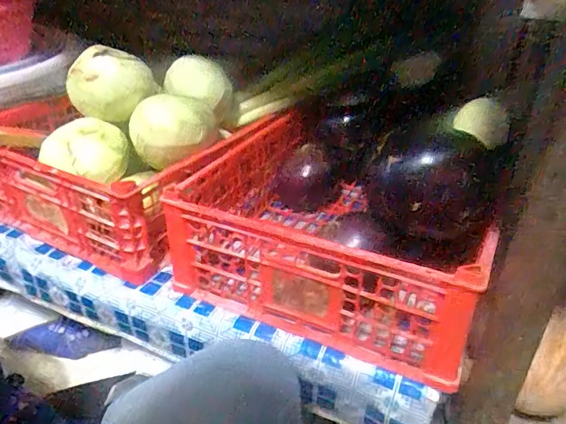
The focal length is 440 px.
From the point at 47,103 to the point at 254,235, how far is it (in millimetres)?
518

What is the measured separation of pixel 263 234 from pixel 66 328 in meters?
0.636

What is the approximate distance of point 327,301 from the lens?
1.569ft

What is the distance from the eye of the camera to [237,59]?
2.371 ft

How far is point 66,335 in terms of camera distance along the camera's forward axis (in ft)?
2.952

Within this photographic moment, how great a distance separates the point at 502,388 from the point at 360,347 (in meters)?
0.144

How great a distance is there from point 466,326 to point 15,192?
607mm

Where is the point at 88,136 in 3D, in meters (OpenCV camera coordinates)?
(-0.251, -0.098, 0.578)

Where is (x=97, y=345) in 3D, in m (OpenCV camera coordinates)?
(-0.365, 0.263, 0.882)

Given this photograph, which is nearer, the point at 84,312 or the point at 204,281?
the point at 204,281

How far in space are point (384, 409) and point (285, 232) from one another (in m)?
0.218

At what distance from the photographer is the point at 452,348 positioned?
0.428 metres

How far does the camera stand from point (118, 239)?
22.32 inches

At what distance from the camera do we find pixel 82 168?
0.567 m

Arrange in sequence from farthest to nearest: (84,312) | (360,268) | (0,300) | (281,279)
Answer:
1. (0,300)
2. (84,312)
3. (281,279)
4. (360,268)

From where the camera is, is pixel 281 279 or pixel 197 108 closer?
pixel 281 279

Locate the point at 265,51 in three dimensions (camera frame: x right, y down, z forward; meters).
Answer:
(-0.026, -0.247, 0.681)

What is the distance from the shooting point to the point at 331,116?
2.405 feet

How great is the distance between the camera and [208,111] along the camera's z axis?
623 millimetres

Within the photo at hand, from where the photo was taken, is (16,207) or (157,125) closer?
(157,125)

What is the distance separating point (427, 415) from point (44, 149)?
547mm

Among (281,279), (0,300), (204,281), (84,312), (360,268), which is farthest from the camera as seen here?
(0,300)

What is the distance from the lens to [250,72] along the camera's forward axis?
74.2cm
